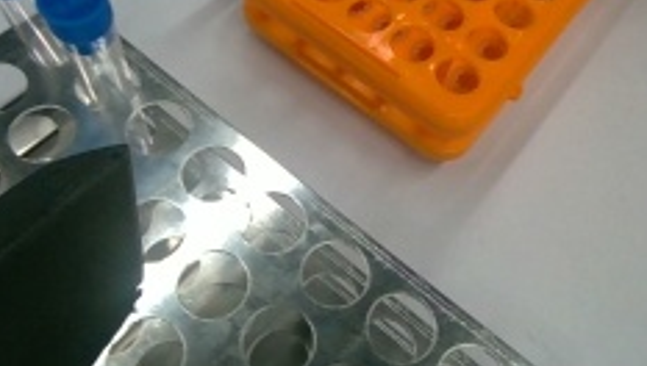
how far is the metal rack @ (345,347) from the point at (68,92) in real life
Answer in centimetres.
11.4 centimetres

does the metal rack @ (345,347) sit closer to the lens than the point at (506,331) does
Yes

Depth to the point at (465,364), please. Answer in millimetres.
163 millimetres

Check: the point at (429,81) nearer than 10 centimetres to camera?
No

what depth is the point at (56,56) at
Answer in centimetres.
19.7 centimetres

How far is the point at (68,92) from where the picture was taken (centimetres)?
19.2 centimetres

